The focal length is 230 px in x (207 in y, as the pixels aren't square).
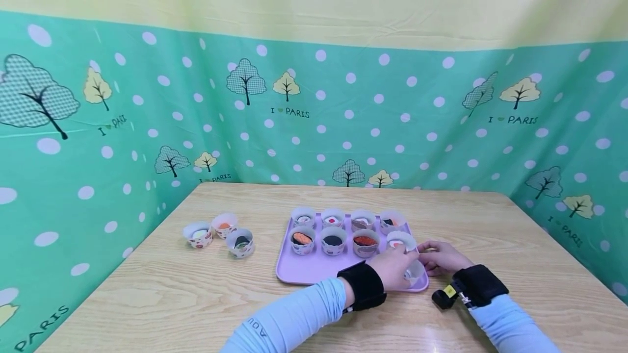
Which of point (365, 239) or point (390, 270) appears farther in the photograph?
point (365, 239)

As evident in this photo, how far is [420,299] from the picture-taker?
0.426m

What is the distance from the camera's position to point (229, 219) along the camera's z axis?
1.888 ft

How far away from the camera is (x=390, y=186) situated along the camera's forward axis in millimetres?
744

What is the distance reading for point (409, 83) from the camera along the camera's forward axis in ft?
1.931

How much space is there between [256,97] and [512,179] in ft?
2.614

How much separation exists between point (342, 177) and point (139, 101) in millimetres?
599

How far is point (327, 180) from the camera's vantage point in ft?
2.473

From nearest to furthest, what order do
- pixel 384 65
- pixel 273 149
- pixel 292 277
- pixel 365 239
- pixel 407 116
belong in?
pixel 292 277 < pixel 365 239 < pixel 384 65 < pixel 407 116 < pixel 273 149

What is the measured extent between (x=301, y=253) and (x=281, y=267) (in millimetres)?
54

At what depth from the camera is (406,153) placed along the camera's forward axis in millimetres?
680

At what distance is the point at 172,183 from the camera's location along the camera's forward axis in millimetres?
758

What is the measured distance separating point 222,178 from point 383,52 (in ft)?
2.189

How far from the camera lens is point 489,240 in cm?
54.9

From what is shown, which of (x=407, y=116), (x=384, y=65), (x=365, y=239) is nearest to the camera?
(x=365, y=239)

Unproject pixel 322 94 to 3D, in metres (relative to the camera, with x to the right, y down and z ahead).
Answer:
(0.013, -0.242, 0.609)

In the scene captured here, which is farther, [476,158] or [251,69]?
[476,158]

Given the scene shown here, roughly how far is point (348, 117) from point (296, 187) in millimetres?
298

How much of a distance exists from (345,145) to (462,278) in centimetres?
45.2

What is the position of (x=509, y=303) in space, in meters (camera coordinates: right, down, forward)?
(0.283, 0.207, 0.337)

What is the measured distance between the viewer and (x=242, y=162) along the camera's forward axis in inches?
29.68

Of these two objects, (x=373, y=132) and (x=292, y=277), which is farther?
(x=373, y=132)

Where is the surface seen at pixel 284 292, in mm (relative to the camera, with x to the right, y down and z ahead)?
(-64, 248, 442)
